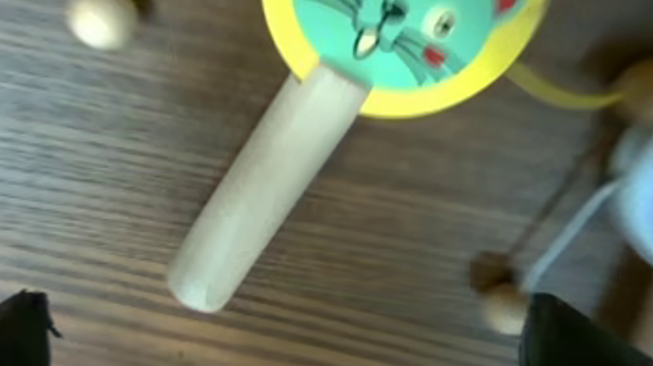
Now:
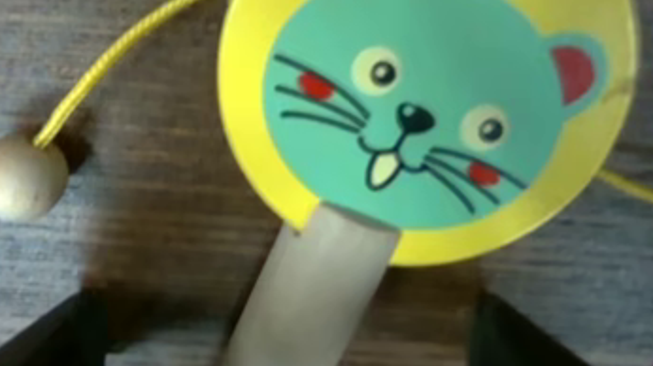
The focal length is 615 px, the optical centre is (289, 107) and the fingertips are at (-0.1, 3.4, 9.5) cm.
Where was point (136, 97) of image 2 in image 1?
out of view
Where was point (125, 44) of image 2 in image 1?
out of view
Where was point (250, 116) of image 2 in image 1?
out of view
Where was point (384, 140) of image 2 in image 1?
[369, 23]
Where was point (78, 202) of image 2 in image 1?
[137, 45]
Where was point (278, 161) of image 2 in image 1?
[296, 27]
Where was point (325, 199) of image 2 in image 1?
[323, 58]
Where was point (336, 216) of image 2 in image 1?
[329, 71]
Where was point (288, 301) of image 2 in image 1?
[285, 128]
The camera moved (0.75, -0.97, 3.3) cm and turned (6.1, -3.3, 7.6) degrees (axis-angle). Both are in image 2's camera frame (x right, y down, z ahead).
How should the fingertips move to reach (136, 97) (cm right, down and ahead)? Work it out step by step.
Match in image 1: out of view, so can't triangulate
Estimated depth: about 8.5 cm
Right of the camera = (x - centre x) * depth / focal length = (136 - 289) * 8.5 / 615 = -2.1 cm
Down from the camera = (y - centre y) * depth / focal length = (97 - 107) * 8.5 / 615 = -0.1 cm
From the fingertips = (right, down, depth) - fingertips = (-2.1, -0.1, 8.5) - (-0.1, 3.4, 9.5) = (-2.0, -3.5, -1.0) cm
Between the fingers? no
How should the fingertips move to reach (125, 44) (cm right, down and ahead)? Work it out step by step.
Match in image 1: out of view, so can't triangulate
Estimated depth: about 7.8 cm
Right of the camera = (x - centre x) * depth / focal length = (125 - 289) * 7.8 / 615 = -2.1 cm
Down from the camera = (y - centre y) * depth / focal length = (44 - 107) * 7.8 / 615 = -0.8 cm
From the fingertips = (right, down, depth) - fingertips = (-2.1, -0.8, 7.8) - (-0.1, 3.4, 9.5) = (-2.0, -4.2, -1.7) cm
Between the fingers? no
